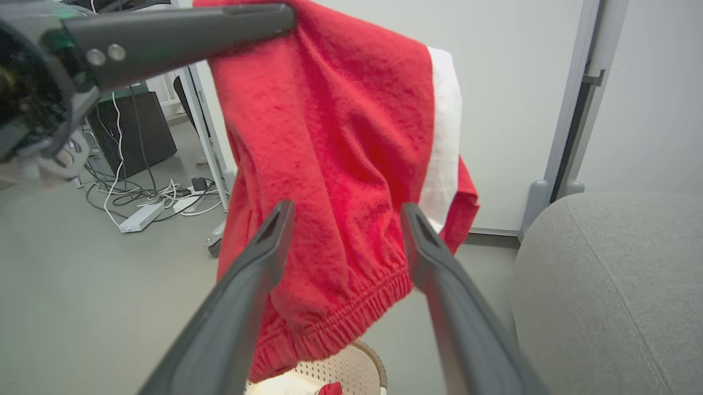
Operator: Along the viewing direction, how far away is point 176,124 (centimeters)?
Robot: approx. 293.2 cm
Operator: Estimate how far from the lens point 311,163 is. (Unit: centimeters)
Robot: approx. 11.0 cm
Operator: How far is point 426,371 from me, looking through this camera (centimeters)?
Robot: approx. 51.8 cm
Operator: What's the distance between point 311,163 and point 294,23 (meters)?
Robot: approx. 0.057 m
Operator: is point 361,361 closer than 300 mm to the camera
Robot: no
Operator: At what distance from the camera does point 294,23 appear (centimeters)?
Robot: approx. 10.6 cm
